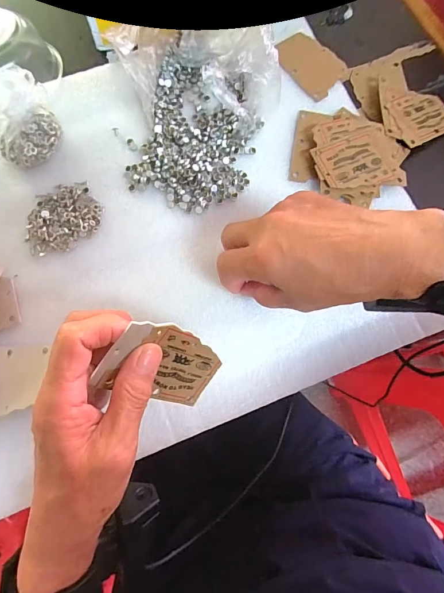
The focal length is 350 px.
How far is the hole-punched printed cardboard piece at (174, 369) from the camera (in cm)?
23.2
